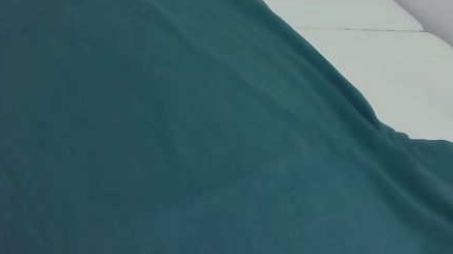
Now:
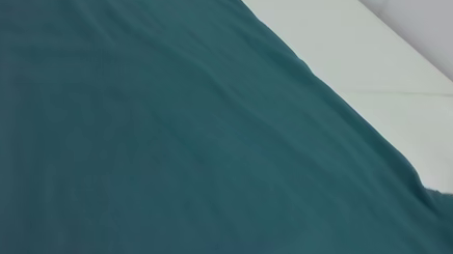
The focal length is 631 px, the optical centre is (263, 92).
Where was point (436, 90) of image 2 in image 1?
[398, 26]
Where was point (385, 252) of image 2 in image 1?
[338, 182]
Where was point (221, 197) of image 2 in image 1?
[170, 132]
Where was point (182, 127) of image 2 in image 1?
[130, 64]
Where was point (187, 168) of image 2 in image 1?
[135, 104]
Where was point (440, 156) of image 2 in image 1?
[398, 89]
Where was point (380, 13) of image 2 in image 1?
out of view
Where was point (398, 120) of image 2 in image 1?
[357, 56]
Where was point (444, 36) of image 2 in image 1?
out of view
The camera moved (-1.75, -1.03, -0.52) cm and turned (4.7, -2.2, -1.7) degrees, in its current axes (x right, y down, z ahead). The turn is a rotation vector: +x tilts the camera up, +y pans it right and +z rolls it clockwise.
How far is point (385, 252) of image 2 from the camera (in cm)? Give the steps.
Match in image 1: (338, 182)
Lens distortion: small
Corrected for the turn = (338, 182) rotated by (-4.7, 2.2, 1.7) degrees = (361, 239)
Disparity in x = 361 − 385 = -24 px
Pixels from centre = 361 − 263 = 98 px
Depth = (focal length × move right − pixels from centre × move ahead) ÷ disparity = (631 × (-1.75) − 98 × (-0.52)) ÷ (-24) = (-1104.25 − (-50.96)) ÷ (-24) = -1053.29 ÷ (-24) = 43.9 cm
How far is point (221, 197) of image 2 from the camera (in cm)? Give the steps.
Match in image 1: (170, 132)
Lens distortion: small
Corrected for the turn = (170, 132) rotated by (-4.7, 2.2, 1.7) degrees = (192, 182)
Disparity in x = 192 − 221 = -29 px
Pixels from centre = 192 − 263 = -71 px
Depth = (focal length × move right − pixels from centre × move ahead) ÷ disparity = (631 × (-1.75) − (-71) × (-0.52)) ÷ (-29) = (-1104.25 − 36.92) ÷ (-29) = -1141.17 ÷ (-29) = 39.4 cm
